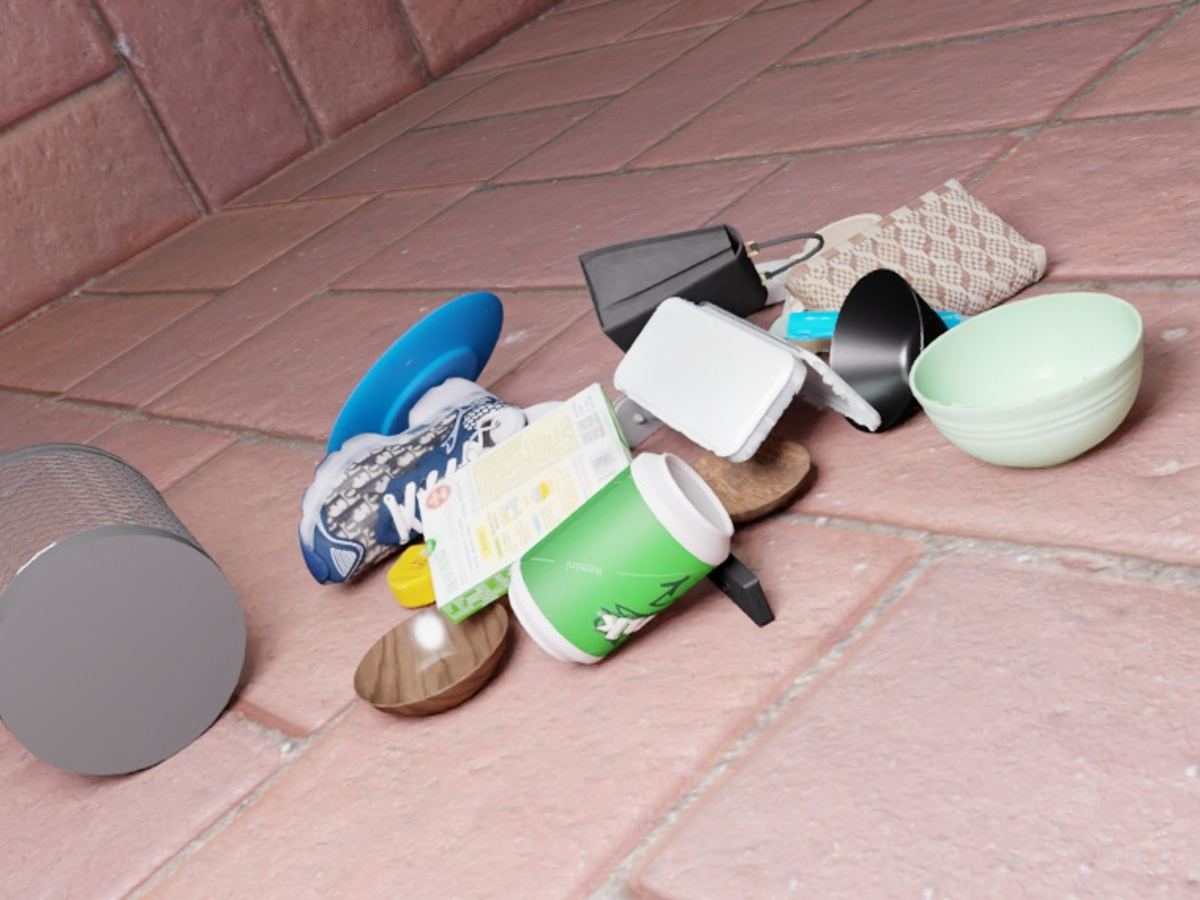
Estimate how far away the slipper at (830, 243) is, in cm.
133.4
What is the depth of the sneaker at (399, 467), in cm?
124.2
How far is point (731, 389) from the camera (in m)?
1.075
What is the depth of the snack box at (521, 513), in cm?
105.8
